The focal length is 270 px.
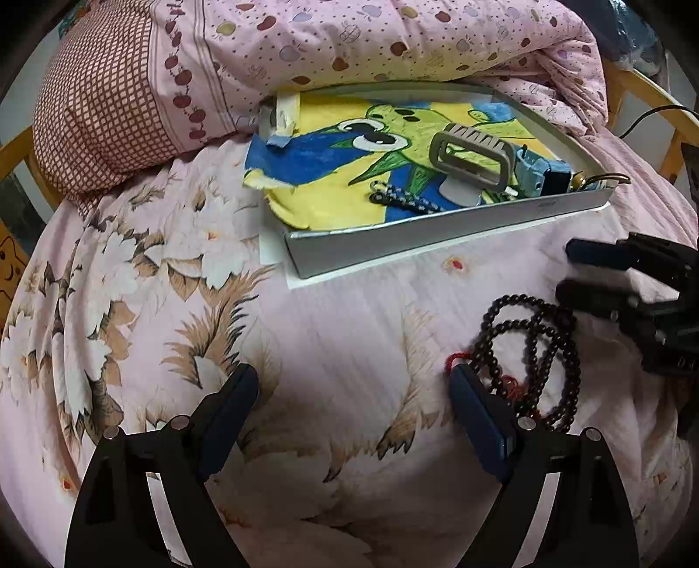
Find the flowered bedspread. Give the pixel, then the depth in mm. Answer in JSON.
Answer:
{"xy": [153, 261], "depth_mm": 159}

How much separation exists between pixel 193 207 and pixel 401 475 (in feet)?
0.73

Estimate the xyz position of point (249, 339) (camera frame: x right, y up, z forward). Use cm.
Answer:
(-5.1, -2.3, 12.8)

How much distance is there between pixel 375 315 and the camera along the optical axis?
0.13 metres

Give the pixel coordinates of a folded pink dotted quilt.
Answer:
(349, 39)

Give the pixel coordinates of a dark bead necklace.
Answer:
(530, 349)

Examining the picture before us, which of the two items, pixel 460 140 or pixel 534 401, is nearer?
pixel 534 401

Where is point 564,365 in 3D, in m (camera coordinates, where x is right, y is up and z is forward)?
(0.116, -0.039, 0.108)

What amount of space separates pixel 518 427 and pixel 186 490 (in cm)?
9.4

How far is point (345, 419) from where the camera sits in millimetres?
105

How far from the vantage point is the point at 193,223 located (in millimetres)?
172

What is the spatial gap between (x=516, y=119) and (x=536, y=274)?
29.0 centimetres

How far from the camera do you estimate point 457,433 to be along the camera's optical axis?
3.79 inches

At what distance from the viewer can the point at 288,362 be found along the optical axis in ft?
0.40

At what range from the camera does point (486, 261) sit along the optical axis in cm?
14.7

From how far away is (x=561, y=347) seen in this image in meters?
0.11

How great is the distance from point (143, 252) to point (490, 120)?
16.13 inches

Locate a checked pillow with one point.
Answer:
(101,96)

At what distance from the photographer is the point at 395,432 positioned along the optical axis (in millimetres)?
100

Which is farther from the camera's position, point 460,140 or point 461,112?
point 461,112

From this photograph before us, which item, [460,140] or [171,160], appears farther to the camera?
[171,160]

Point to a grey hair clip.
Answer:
(470, 159)

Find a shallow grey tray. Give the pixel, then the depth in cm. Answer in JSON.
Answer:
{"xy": [437, 231], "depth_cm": 14.3}
